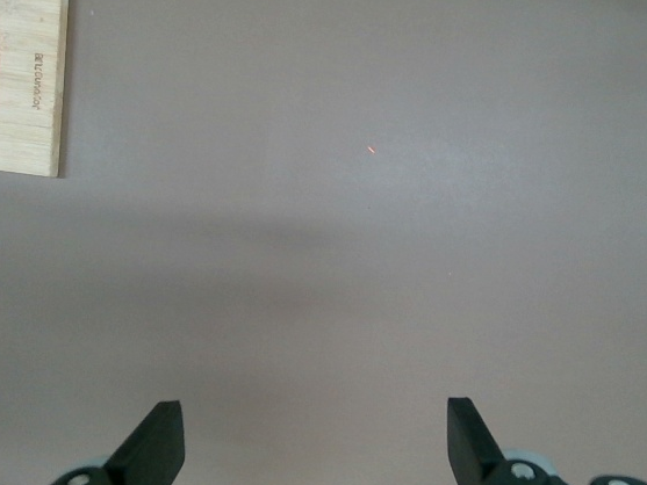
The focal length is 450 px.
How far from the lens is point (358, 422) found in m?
0.618

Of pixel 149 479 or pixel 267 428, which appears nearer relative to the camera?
pixel 149 479

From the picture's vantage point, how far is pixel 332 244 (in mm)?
596

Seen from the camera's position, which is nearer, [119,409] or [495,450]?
[495,450]

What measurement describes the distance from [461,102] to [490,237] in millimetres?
178

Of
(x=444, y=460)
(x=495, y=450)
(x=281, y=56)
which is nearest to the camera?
(x=495, y=450)

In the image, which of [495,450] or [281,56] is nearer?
[495,450]

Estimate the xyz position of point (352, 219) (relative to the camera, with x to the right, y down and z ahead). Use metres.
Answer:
(0.039, -0.030, 0.590)

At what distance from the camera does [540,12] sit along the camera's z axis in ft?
1.788

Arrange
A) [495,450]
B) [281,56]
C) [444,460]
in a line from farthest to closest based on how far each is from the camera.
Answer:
[444,460] > [281,56] > [495,450]

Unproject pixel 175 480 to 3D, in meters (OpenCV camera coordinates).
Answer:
(-0.209, 0.339, 0.645)

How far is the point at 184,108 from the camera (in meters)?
0.591

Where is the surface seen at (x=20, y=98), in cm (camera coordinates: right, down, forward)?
(-38.9, -18.6, 59.2)

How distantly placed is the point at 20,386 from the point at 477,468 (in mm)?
723

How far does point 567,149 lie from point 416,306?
283 millimetres

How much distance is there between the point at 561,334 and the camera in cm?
58.6

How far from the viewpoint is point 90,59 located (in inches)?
23.35

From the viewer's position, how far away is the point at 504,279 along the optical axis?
1.915ft

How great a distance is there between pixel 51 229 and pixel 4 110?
0.527 feet

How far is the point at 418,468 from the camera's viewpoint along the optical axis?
0.619 m

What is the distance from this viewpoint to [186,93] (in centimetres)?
58.9

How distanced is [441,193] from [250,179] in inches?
9.87

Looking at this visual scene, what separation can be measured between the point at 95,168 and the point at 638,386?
0.787 meters
